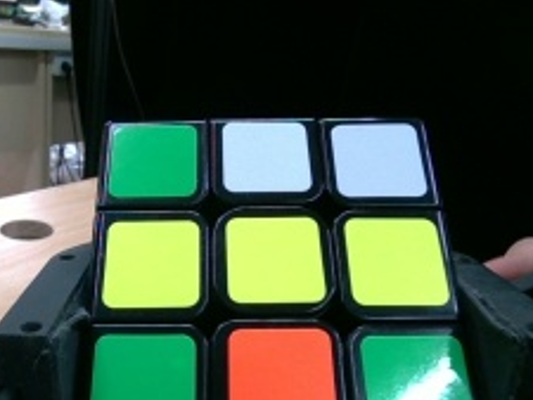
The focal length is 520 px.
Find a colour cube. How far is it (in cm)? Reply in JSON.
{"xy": [273, 365], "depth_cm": 8.5}
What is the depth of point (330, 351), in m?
0.086
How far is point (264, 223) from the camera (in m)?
0.096
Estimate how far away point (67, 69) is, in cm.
187.6
